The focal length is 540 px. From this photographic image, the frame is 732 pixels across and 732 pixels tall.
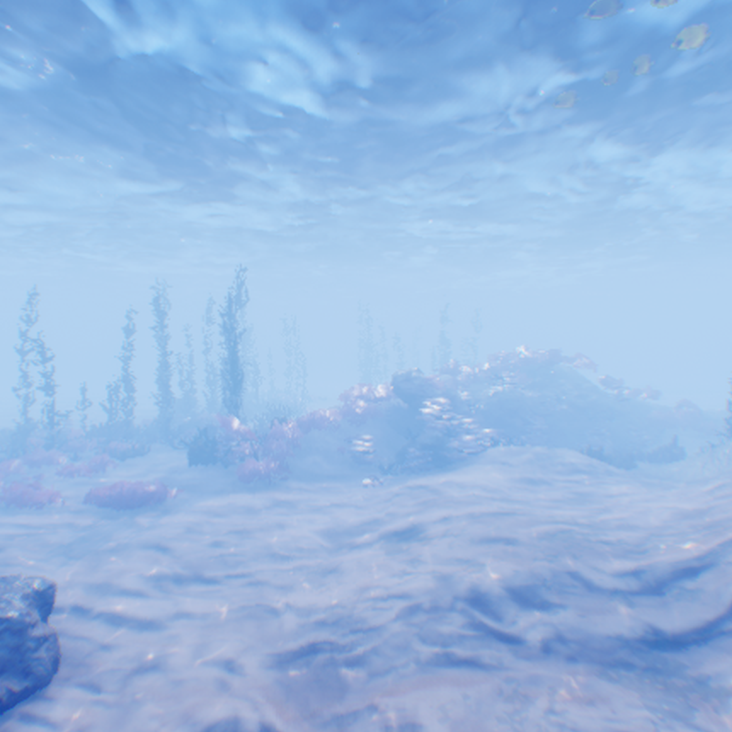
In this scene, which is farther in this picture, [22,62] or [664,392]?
[664,392]

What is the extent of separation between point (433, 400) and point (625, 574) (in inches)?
472

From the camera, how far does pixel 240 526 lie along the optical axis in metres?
13.6

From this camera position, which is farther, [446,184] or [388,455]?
[446,184]

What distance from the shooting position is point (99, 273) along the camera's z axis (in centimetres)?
5682

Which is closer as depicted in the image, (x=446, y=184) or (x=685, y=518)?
(x=685, y=518)

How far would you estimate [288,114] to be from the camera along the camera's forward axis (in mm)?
18222

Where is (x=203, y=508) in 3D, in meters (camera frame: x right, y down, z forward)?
(-4.67, 4.01, 15.11)

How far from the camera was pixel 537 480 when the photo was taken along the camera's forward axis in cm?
1654

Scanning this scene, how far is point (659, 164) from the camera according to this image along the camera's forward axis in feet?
83.2

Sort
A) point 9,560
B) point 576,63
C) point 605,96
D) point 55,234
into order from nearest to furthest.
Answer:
1. point 9,560
2. point 576,63
3. point 605,96
4. point 55,234

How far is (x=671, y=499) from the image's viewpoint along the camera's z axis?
13324 mm

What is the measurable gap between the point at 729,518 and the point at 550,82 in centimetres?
1290

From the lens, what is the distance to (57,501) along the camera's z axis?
15958 millimetres

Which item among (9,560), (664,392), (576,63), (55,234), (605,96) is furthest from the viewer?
(664,392)

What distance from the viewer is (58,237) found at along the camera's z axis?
122 ft

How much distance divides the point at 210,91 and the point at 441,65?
6966 millimetres

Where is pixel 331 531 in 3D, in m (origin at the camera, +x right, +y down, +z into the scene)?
(-0.94, 4.05, 13.47)

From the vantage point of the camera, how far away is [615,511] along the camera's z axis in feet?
41.9

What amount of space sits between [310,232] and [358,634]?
32638 mm

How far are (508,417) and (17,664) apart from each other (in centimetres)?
2104

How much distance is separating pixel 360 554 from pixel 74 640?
5582 millimetres

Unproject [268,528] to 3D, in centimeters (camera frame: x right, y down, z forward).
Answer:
(-253, 406, 1359)
